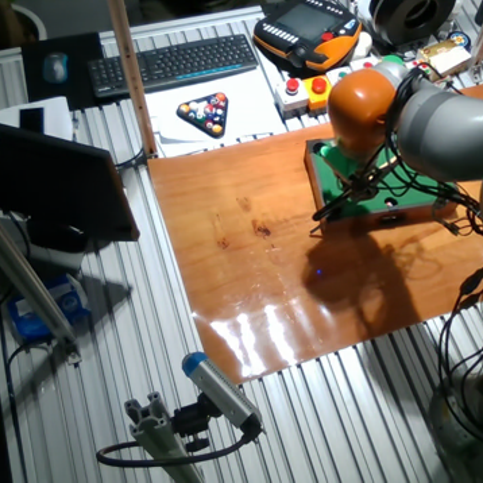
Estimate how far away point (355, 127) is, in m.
1.038
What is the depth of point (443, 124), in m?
0.887
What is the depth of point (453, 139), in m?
0.879
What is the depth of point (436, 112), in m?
0.899
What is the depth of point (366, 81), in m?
1.029
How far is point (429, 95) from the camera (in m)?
0.938
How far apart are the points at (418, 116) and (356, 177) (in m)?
0.373
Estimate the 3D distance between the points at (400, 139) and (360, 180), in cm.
35.0
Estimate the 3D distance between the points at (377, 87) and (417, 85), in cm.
6.9
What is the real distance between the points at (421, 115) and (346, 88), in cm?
16.6
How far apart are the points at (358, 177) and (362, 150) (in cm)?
15.7
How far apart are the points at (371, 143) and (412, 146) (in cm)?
17.1
